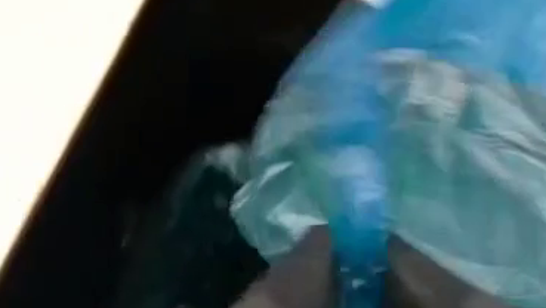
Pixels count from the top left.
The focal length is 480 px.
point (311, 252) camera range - 8.7 cm
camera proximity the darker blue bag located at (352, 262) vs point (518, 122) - The darker blue bag located at (352, 262)
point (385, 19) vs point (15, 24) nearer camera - Point (385, 19)
